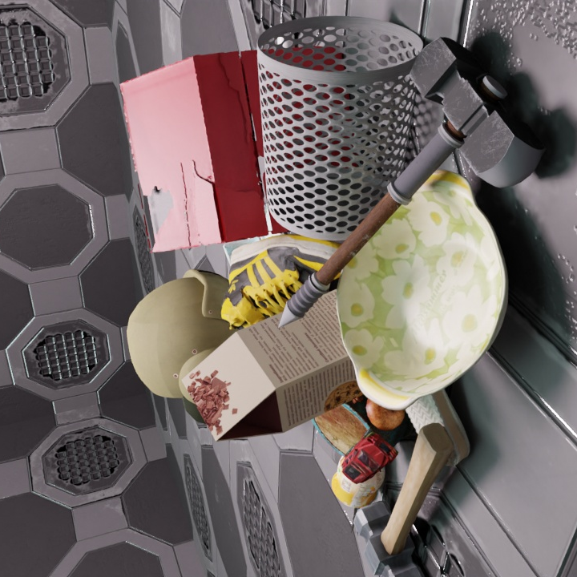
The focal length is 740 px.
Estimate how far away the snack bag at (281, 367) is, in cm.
77.7
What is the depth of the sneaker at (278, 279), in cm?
92.6
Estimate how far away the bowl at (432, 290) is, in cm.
67.5
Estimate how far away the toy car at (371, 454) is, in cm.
83.2
